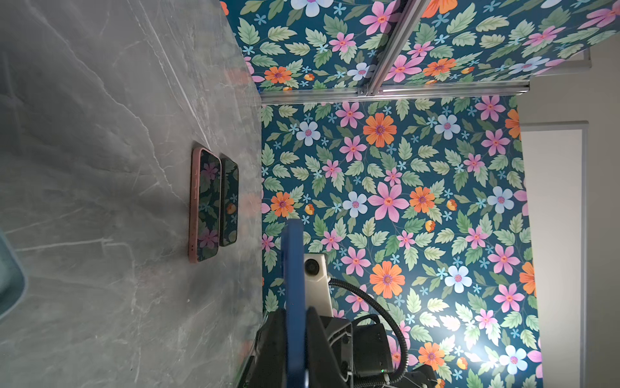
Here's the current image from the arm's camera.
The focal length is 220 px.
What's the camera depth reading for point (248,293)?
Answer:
55.5 cm
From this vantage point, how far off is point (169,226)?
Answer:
24.5 cm
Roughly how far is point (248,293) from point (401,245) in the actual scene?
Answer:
53.9 cm
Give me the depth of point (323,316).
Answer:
28.4 cm
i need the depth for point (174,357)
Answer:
25.2 cm
